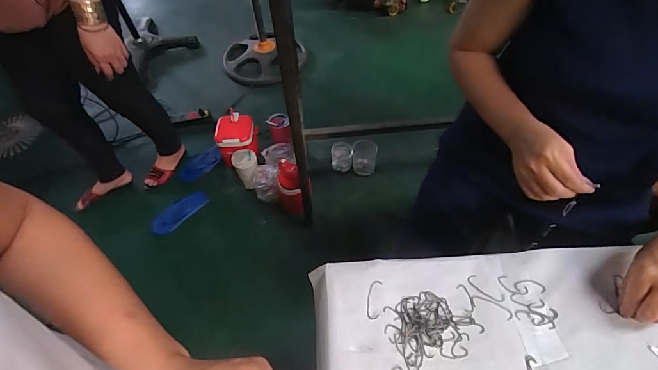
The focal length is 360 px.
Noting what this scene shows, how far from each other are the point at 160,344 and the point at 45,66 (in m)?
1.240

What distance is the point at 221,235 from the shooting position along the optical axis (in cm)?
131.8

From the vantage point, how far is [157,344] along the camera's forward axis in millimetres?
280

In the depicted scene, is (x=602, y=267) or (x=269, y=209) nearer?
(x=602, y=267)

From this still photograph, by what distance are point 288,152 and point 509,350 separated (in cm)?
117.4

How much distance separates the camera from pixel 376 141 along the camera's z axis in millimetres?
1561

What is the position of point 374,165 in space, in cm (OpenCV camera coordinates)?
(19.8, -8.5, 156.5)

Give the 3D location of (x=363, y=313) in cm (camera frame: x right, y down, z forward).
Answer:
(4.4, 16.7, 46.7)

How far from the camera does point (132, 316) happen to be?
0.951 feet

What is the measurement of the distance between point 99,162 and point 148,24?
0.944 metres

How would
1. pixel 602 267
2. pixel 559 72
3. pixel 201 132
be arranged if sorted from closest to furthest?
pixel 602 267, pixel 559 72, pixel 201 132

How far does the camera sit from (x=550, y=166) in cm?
47.4

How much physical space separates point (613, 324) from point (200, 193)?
4.517 ft

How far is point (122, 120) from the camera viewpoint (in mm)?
1705

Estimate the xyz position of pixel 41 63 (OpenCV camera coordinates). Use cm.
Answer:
(-89.5, -37.9, 112.2)

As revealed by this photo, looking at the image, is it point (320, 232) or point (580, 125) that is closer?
point (580, 125)

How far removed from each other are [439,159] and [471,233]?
17.4 cm

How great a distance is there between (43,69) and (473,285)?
137.1 centimetres

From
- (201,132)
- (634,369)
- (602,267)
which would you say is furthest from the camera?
(201,132)

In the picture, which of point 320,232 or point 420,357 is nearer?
point 420,357

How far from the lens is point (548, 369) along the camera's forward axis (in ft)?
1.387

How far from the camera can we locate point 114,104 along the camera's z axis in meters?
1.184

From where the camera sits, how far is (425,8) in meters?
2.510
